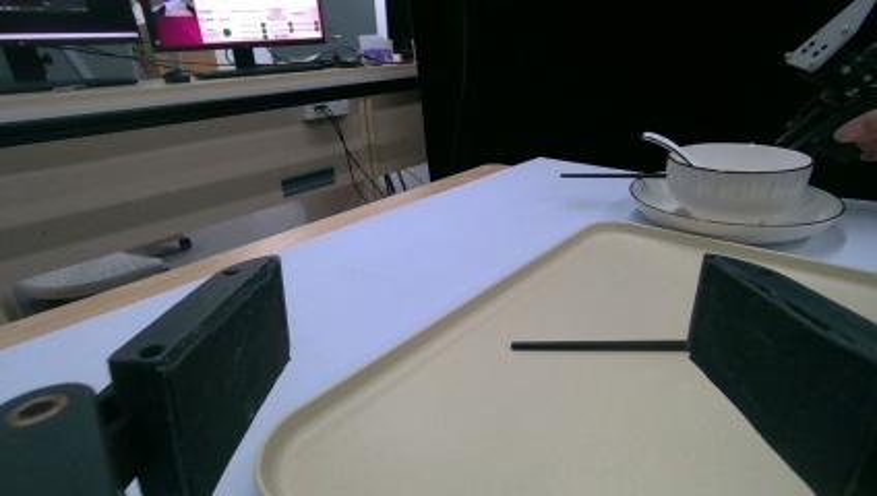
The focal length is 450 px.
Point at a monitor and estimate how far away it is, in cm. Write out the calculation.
Position in the image: (243, 25)
Edge pixels: (149, 35), (323, 35)
Apparent span = 323 − 149 = 174 px
Real span ≈ 56.2 cm
Depth = focal length × real span / apparent span = 450 × 56.2 / 174 = 145.3 cm
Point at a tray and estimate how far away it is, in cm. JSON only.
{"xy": [466, 418], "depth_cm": 22.8}
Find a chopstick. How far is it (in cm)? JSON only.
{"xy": [652, 346], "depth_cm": 26.9}
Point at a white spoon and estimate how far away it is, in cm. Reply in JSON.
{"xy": [650, 137], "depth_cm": 44.4}
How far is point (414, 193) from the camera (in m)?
0.652
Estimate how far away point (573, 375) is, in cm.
25.3
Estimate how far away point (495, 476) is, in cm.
19.6
